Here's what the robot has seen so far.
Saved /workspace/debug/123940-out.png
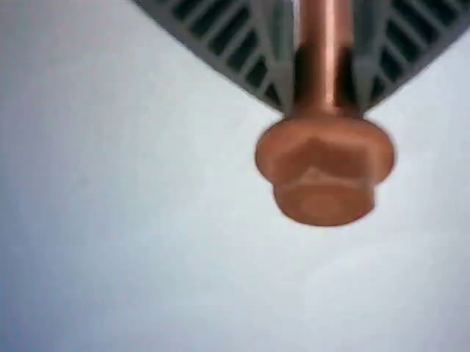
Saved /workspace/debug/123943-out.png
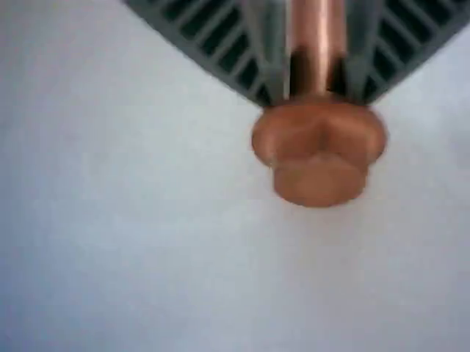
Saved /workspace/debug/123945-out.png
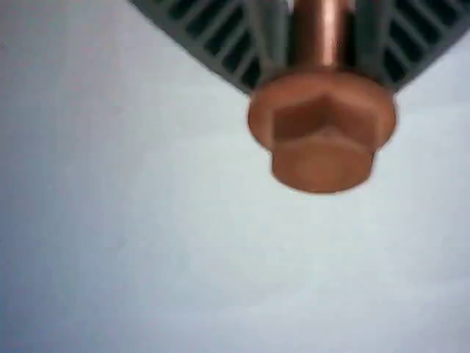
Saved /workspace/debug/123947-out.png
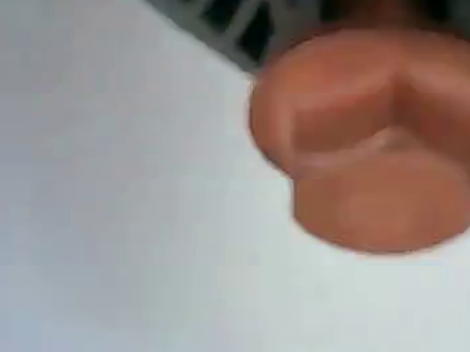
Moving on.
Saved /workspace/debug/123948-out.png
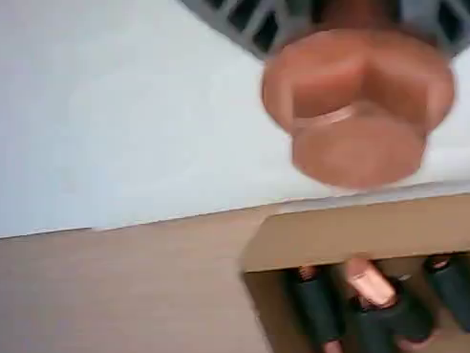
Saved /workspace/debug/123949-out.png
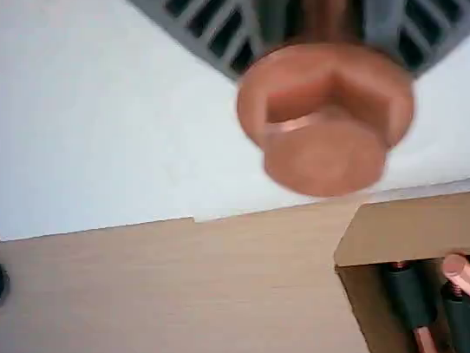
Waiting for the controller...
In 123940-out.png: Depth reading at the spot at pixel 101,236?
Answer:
~0.205 meters
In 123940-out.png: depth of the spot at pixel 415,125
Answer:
~0.181 meters
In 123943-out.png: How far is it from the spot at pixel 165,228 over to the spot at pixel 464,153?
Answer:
~0.115 meters
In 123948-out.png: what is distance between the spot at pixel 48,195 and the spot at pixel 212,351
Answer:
~0.153 meters
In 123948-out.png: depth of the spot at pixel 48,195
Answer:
~0.295 meters
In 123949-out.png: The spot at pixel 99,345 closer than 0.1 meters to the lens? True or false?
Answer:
false
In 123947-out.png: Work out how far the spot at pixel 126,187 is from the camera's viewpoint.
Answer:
~0.307 meters
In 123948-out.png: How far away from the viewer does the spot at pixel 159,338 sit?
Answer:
~0.294 meters
